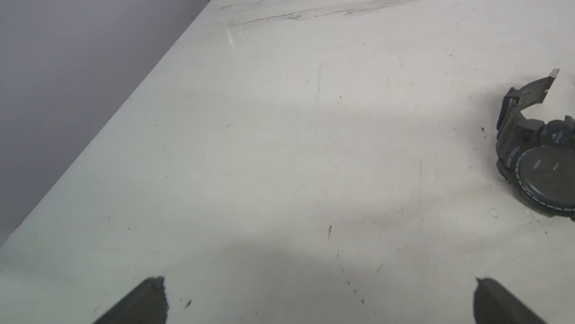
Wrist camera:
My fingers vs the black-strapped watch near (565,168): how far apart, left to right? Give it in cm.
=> 12.4 centimetres right.
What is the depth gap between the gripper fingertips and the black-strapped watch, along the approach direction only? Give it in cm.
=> 6.9 centimetres.
